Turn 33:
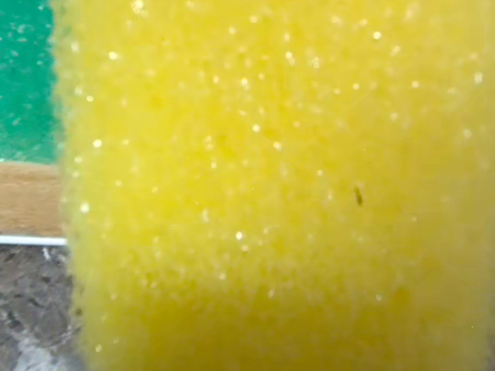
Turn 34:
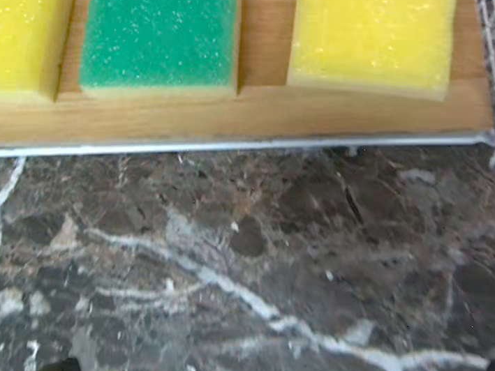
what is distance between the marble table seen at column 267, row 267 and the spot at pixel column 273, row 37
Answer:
roughly 10.0 cm
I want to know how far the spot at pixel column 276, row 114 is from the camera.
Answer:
roughly 21.0 cm
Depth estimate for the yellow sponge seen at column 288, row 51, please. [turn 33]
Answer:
roughly 5.9 cm
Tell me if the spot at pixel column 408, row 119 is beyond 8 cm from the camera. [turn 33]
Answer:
nope
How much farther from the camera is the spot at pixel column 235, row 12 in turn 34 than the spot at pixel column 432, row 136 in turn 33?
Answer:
14.5 cm
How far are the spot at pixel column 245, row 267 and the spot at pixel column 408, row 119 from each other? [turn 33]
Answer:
roughly 2.9 cm
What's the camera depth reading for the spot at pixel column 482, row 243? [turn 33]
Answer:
roughly 6.4 cm
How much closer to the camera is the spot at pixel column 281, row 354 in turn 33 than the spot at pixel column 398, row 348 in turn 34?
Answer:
13.1 cm
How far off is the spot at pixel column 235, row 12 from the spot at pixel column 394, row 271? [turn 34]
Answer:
roughly 12.7 cm
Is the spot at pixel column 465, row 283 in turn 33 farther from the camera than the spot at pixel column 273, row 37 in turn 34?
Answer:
nope
